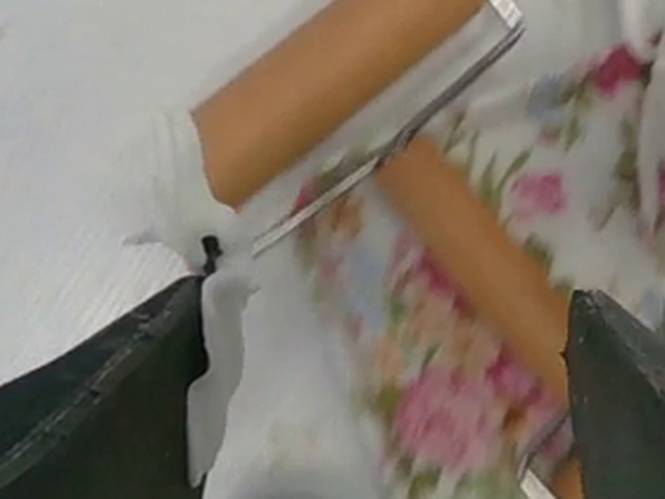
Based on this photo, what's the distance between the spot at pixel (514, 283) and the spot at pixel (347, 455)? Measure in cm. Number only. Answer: 7.3
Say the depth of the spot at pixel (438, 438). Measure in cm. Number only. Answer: 32.0
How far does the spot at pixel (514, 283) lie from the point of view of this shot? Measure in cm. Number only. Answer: 30.4
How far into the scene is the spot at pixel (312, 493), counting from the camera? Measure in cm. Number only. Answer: 31.8
